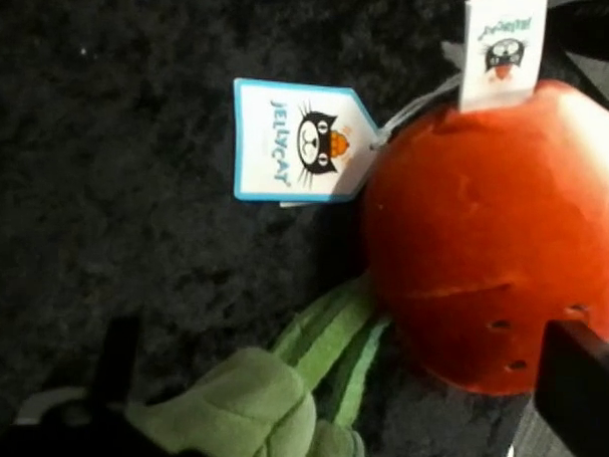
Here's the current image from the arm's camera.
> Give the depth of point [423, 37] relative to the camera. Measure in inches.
9.5 inches
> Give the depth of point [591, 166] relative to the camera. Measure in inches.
7.5 inches
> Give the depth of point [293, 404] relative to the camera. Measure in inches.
8.0 inches
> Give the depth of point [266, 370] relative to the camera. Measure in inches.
7.9 inches
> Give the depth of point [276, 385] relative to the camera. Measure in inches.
7.9 inches
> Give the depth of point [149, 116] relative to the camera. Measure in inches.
7.4 inches
